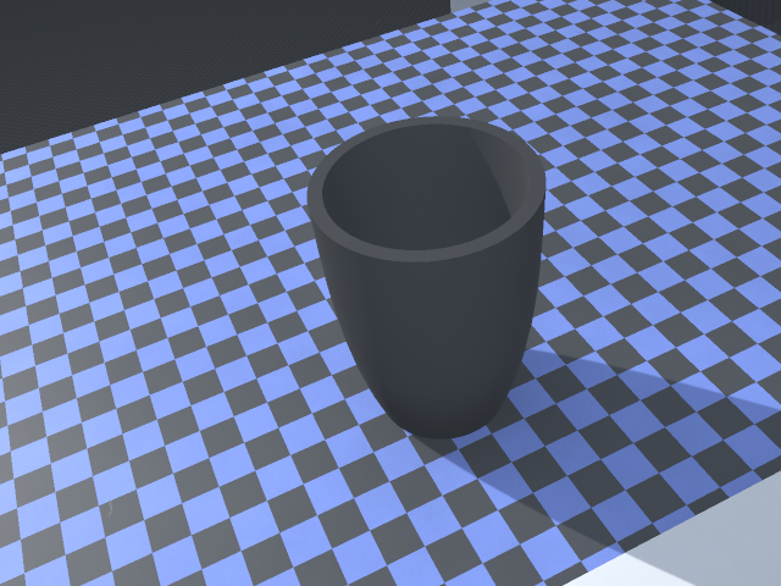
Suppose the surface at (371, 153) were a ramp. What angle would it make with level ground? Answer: 90 degrees
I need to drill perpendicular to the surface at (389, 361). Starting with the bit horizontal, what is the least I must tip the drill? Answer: 5 degrees
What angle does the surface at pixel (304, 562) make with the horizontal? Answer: 0 degrees
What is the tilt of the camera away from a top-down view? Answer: 46 degrees
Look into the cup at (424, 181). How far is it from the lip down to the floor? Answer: 8.9 cm
